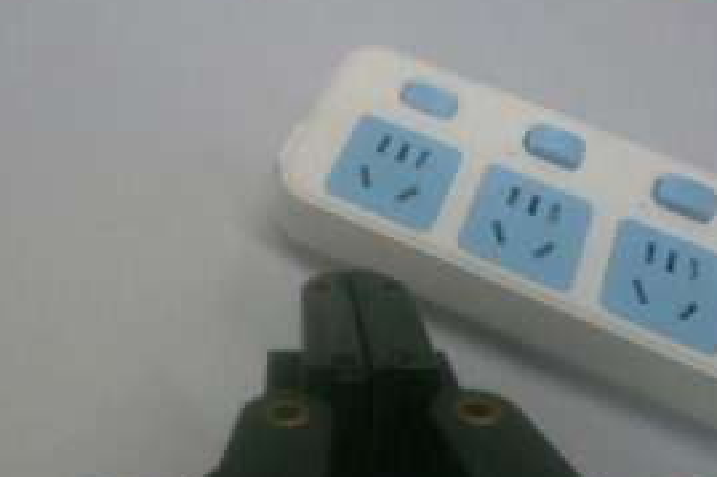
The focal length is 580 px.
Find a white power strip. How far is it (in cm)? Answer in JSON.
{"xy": [654, 273], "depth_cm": 16.4}
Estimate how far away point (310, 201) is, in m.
0.169
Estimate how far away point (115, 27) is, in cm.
23.4
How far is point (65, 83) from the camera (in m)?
0.220
